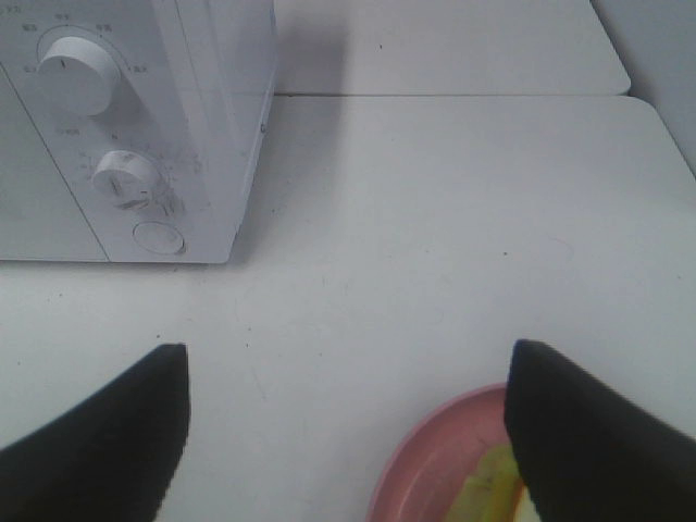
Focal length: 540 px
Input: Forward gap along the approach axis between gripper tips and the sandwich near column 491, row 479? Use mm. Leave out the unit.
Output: 128
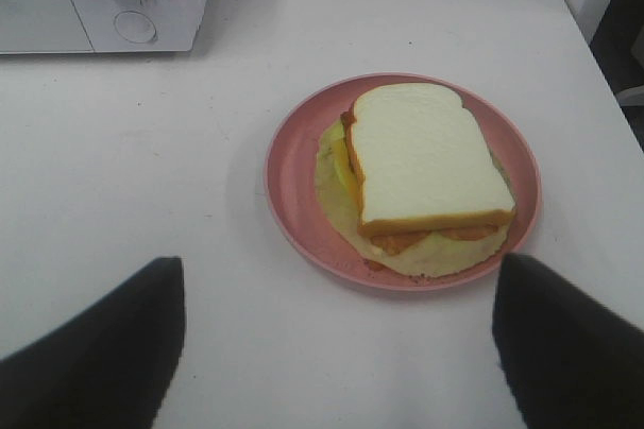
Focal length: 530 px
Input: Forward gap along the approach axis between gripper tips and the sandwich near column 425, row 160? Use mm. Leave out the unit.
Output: 256
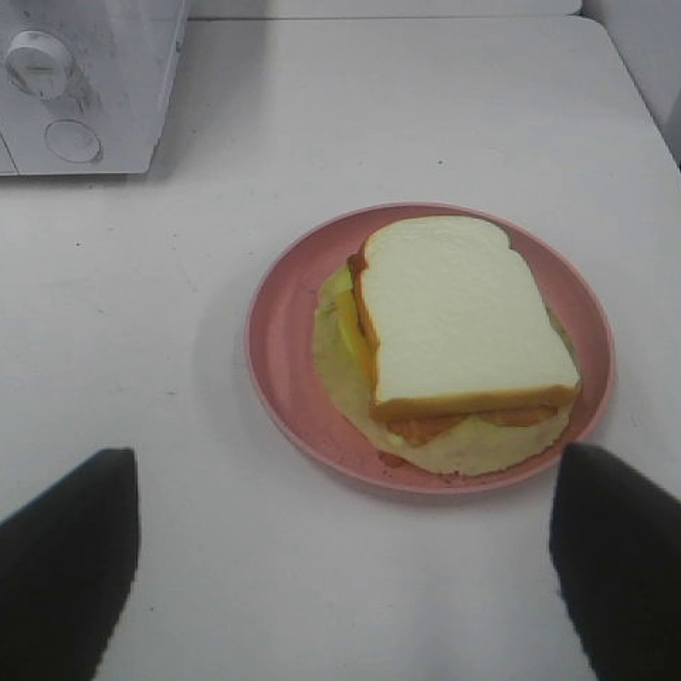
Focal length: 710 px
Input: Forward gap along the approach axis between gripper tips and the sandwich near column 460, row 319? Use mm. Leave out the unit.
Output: 256
